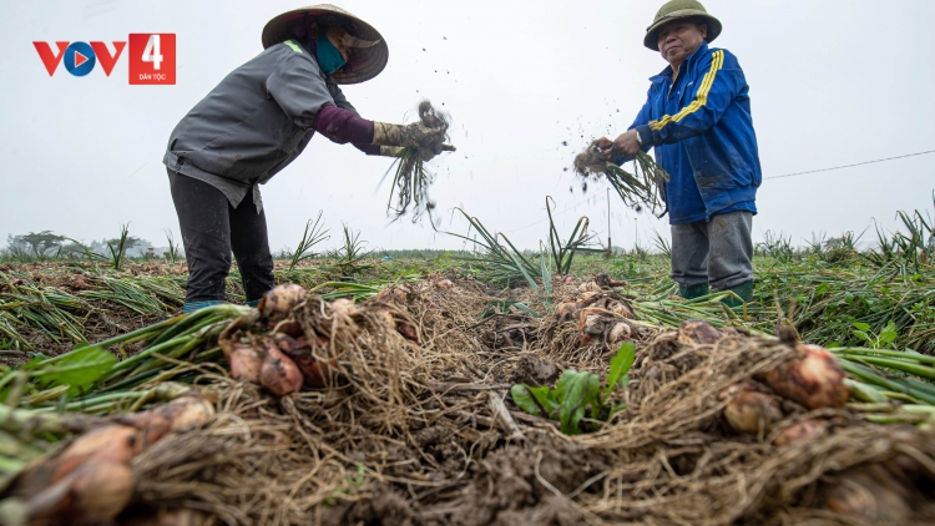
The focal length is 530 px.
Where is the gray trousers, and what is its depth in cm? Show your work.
Location: (713, 251)
Endpoints: (672, 267), (752, 238)
Span in pixels = √((752 − 672)² + (267 − 238)²) = 85 px
True span ≈ 34.2 cm
Depth = focal length × true span / span in pixels = 530 × 34.2 / 85 = 213.2 cm
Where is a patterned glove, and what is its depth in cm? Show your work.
Location: (408, 135)
Endpoints: (373, 133), (444, 135)
Span in pixels = √((444 − 373)² + (135 − 133)²) = 71 px
True span ≈ 27.2 cm
Depth = focal length × true span / span in pixels = 530 × 27.2 / 71 = 203.0 cm
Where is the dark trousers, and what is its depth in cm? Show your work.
Location: (221, 239)
Endpoints: (170, 170), (253, 299)
Span in pixels = √((253 − 170)² + (299 − 170)²) = 153 px
True span ≈ 52.7 cm
Depth = focal length × true span / span in pixels = 530 × 52.7 / 153 = 182.6 cm
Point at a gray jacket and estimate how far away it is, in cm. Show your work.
Location: (254, 122)
Endpoints: (185, 175), (317, 67)
Span in pixels = √((317 − 185)² + (175 − 67)²) = 171 px
True span ≈ 59.3 cm
Depth = focal length × true span / span in pixels = 530 × 59.3 / 171 = 183.8 cm
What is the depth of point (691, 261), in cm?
241.5
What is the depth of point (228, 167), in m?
1.809
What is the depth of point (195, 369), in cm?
101.6
